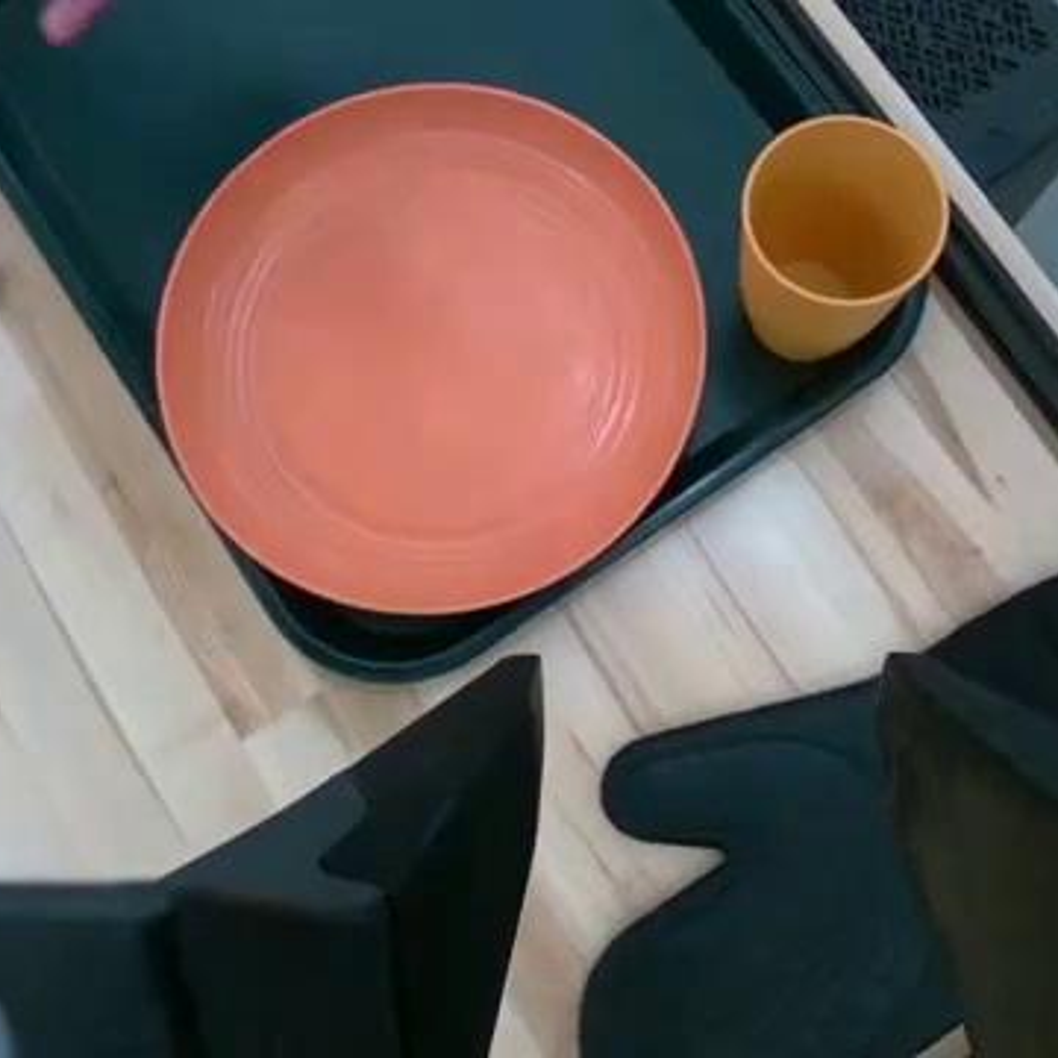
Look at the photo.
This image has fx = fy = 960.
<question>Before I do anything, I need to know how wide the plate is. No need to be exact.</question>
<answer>0.25 m</answer>
